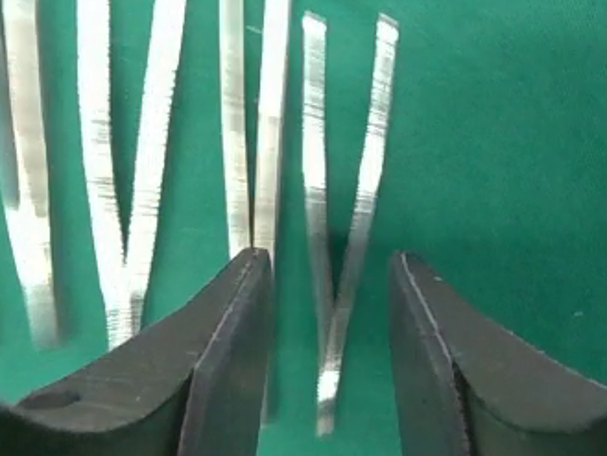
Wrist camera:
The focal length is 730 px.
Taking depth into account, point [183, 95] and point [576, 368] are one hundred eleven millimetres apart.
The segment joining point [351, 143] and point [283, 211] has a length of twenty-three millimetres.
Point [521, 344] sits ninety-four millimetres from the camera.
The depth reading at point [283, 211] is one hundred seventy-one millimetres.
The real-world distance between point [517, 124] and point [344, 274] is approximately fifty-three millimetres.
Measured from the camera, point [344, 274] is one hundred seventy-three millimetres away.
